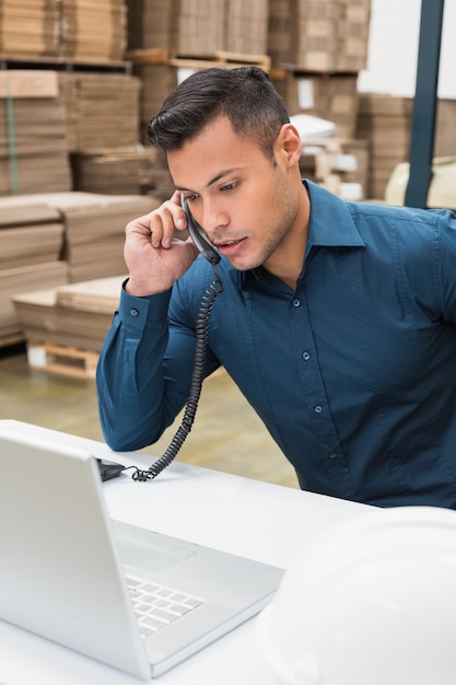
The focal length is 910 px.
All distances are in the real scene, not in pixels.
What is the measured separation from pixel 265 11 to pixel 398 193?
360cm

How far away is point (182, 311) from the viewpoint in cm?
227

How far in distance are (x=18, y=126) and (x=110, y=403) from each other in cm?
495

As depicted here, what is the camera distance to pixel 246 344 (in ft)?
7.00

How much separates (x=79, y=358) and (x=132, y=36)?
11.2 ft

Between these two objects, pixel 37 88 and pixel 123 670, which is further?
pixel 37 88

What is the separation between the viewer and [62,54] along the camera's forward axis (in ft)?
23.6

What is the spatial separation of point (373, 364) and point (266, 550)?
626 mm

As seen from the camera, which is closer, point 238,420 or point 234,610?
point 234,610

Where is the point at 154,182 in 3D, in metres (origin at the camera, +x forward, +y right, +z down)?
(7.59, -0.61, -1.34)

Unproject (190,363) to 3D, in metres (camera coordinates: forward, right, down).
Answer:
(2.29, -0.09, 0.05)

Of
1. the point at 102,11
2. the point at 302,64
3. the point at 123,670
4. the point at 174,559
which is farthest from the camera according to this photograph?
the point at 302,64

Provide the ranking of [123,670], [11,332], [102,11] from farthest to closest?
[102,11]
[11,332]
[123,670]

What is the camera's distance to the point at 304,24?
28.4 ft

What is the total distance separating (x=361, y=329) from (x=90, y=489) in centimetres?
109

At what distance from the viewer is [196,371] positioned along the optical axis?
218 cm

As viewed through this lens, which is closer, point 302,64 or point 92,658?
point 92,658

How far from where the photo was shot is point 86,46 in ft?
24.0

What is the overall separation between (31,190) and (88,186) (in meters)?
0.70

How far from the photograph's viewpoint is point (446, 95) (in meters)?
4.35

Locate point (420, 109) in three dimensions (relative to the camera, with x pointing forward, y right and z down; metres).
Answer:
(4.33, 0.92, -1.11)

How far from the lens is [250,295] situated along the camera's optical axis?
2.12 metres

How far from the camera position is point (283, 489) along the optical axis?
1822 millimetres
